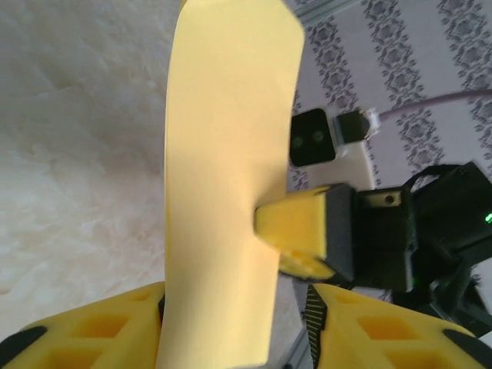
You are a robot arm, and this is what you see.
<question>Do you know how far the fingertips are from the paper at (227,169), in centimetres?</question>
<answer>6.7cm.</answer>
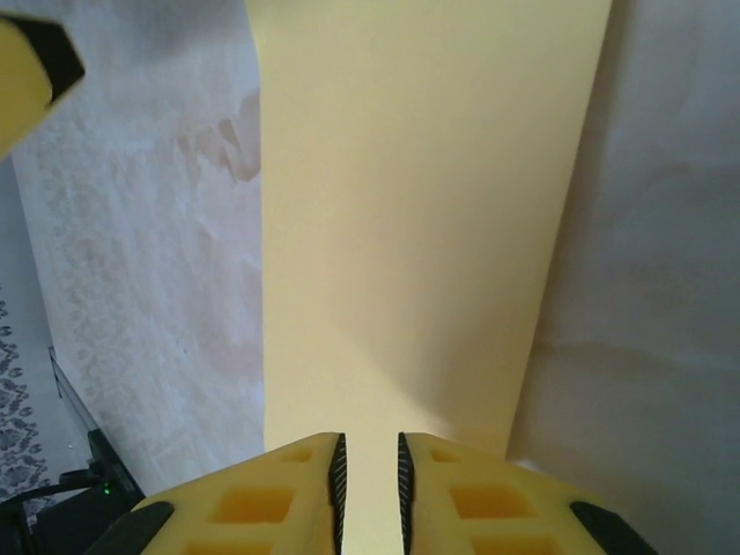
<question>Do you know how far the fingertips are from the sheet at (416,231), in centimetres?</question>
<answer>4.9cm.</answer>
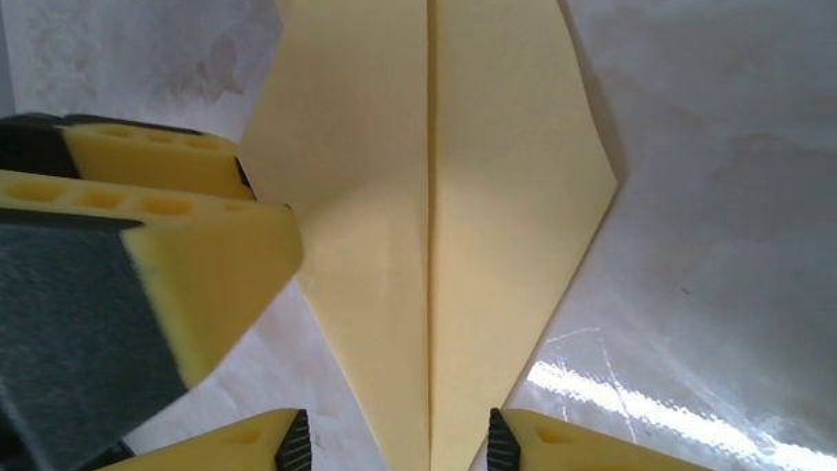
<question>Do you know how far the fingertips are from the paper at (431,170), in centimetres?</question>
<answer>8.4cm.</answer>
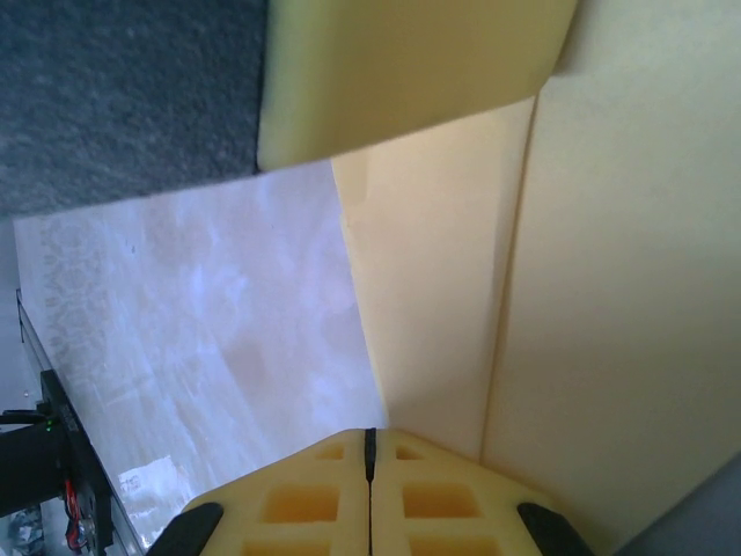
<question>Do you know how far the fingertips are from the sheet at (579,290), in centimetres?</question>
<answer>5.4cm.</answer>
